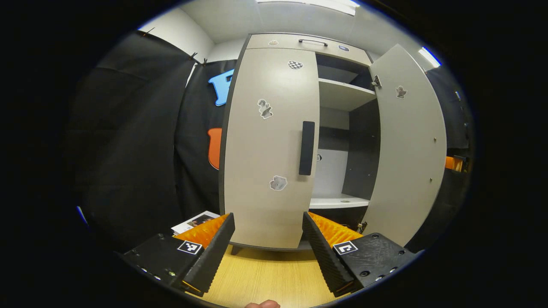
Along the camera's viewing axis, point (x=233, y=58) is 879 mm out.
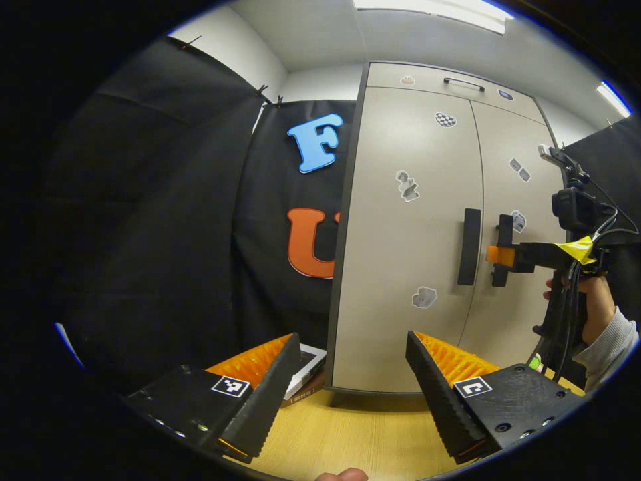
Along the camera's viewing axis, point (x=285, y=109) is 1006 mm out.
